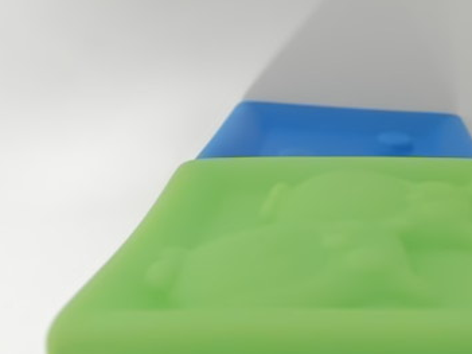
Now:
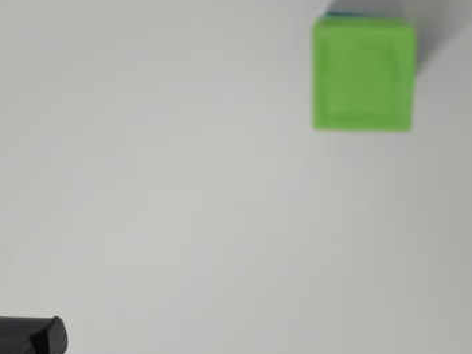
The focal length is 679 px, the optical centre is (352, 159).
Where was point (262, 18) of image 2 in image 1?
[65, 120]
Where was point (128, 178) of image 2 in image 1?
out of view
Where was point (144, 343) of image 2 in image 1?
out of view
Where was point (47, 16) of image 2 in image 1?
out of view
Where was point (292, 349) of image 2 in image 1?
out of view
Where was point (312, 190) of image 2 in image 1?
out of view
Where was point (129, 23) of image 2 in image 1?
out of view
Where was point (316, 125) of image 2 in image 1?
out of view
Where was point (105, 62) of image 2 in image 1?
out of view
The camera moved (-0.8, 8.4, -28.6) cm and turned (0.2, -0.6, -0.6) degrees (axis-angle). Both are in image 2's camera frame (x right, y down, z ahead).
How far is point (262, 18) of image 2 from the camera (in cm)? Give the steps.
In image 1: (65, 120)
Lens distortion: small
Without the rotation = (65, 120) rotated by (-0.2, 0.6, 0.6) degrees = (74, 120)
Disparity in x = 74 − 262 = -188 px
Pixels from centre = 74 − 352 = -278 px
Depth = (focal length × move right − pixels from centre × move ahead) / disparity = (679 × (-0.8) − (-278) × (-28.6)) / (-188) = (-543.2 − 7950.8) / (-188) = -8494 / (-188) = 45.2 cm
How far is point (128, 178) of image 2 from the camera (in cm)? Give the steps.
In image 1: out of view, so can't triangulate
Depth ≈ 48.3 cm
